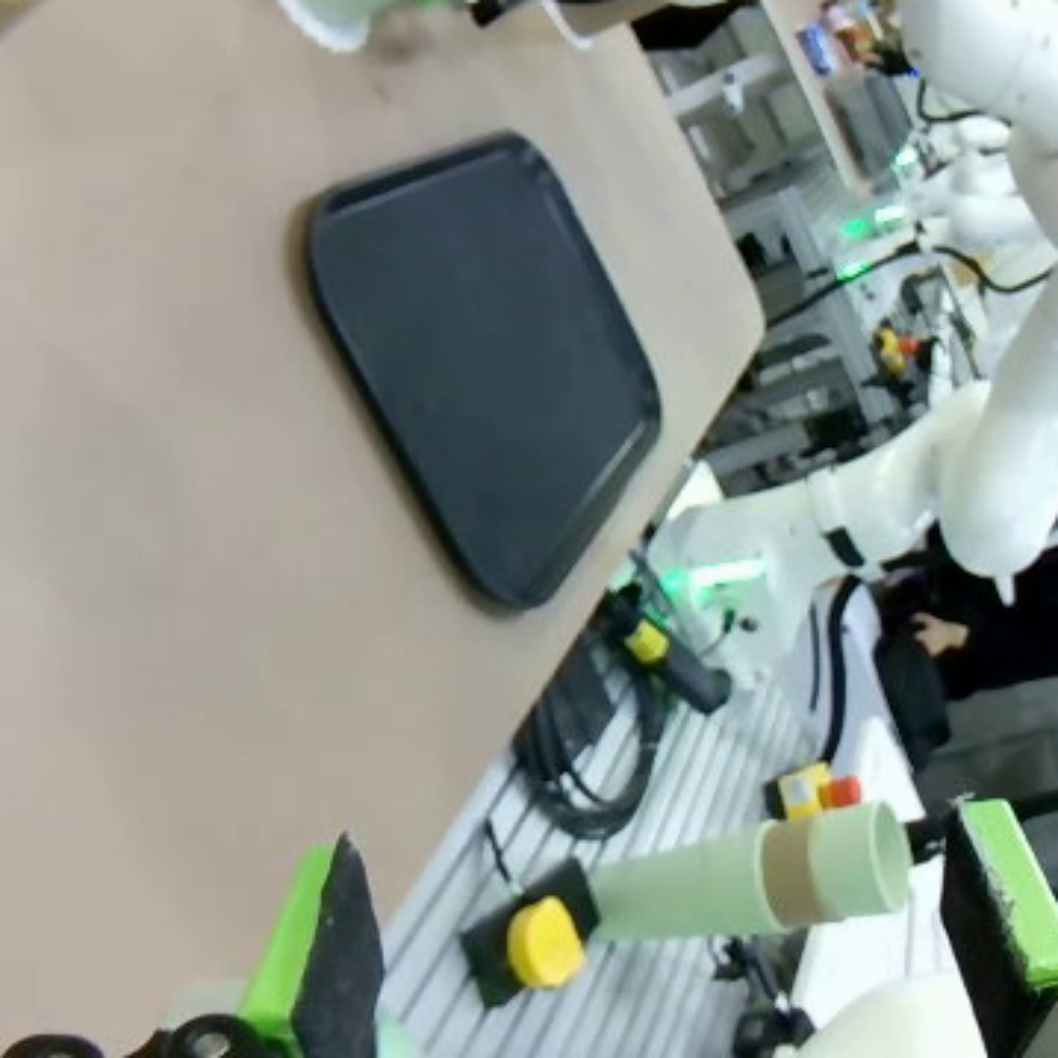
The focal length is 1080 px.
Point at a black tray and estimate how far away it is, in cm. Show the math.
Position in the image: (487, 340)
Endpoints: (401, 169), (588, 543)
Size in the image = √((588 − 401)² + (543 − 169)²) = 418 px
Real size ≈ 26.5 cm
Distance from the camera = focal length × real size / size in the image = 1080 × 26.5 / 418 = 68.5 cm
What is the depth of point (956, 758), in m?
4.181
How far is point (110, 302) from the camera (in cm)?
42.1
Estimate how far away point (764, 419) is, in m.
2.986
